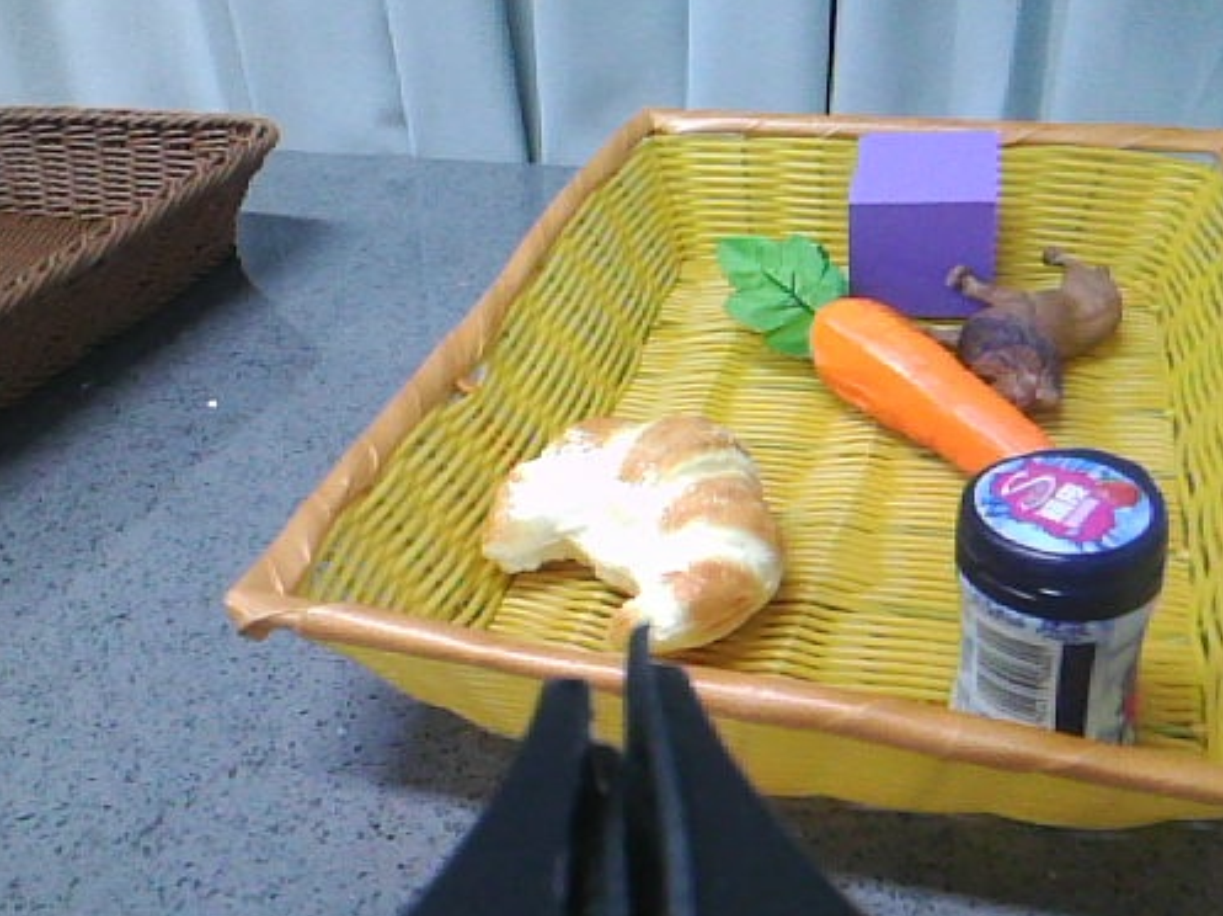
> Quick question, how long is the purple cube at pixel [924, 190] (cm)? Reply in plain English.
The estimate for the length of the purple cube at pixel [924, 190] is 8.3 centimetres.
